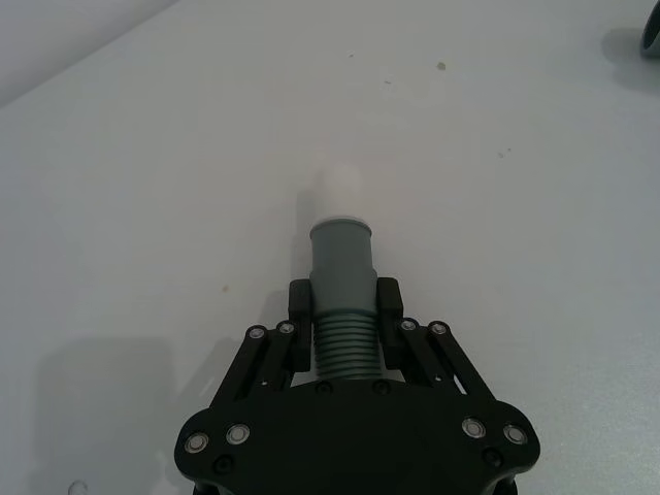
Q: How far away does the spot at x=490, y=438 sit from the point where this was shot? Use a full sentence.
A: From the lens, the spot at x=490, y=438 is about 0.093 m away.
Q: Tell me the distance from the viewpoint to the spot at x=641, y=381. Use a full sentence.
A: From where the picture was taken, the spot at x=641, y=381 is about 0.151 m away.
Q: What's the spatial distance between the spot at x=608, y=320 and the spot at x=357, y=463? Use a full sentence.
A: The direct distance between the spot at x=608, y=320 and the spot at x=357, y=463 works out to 0.130 m.
